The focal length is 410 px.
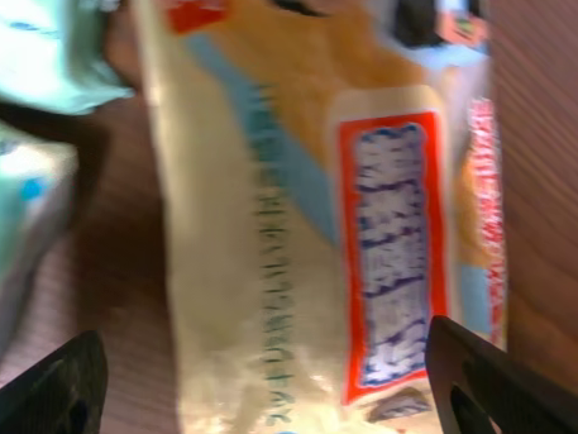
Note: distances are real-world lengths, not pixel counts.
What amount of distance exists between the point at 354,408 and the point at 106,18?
0.139m

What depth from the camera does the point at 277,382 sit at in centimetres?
11.0

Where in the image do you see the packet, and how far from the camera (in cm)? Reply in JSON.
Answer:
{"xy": [283, 227], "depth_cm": 10.4}

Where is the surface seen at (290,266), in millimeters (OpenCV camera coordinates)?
(0, 13, 106)

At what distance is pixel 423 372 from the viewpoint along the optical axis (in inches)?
5.05

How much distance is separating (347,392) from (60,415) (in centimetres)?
7.5

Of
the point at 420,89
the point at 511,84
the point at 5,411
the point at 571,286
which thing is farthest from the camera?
the point at 571,286

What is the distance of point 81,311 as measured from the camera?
0.120 m

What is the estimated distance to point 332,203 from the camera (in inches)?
4.23

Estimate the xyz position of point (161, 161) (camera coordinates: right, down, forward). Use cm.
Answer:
(-4.2, -1.8, 13.0)

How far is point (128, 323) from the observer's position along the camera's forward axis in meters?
0.126

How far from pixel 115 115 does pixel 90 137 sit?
10 mm

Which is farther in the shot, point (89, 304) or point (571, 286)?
point (571, 286)

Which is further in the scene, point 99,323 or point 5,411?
point 99,323

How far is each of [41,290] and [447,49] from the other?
13.9cm

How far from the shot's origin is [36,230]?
0.309 ft

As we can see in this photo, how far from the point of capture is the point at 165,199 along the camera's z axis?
0.131 m

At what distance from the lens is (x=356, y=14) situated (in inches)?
4.19
